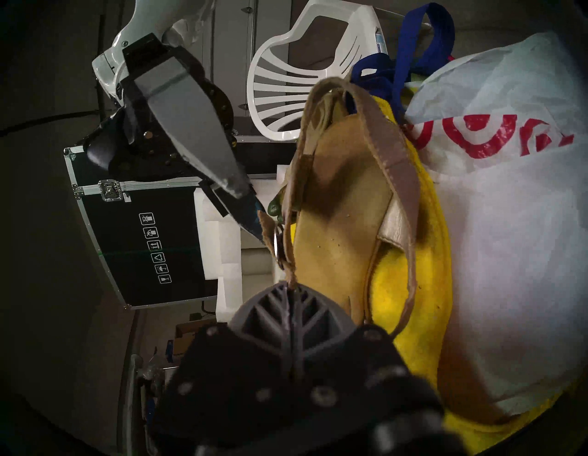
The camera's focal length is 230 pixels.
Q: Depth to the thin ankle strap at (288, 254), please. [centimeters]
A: Roughly 11.9 cm
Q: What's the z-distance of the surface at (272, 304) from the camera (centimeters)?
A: Roughly 9.7 cm
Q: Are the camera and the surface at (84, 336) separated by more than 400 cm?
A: No
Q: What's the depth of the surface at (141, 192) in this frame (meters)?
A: Roughly 1.034 m
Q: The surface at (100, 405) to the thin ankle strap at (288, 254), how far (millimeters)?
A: Roughly 3140 mm
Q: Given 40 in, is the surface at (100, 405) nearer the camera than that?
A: No
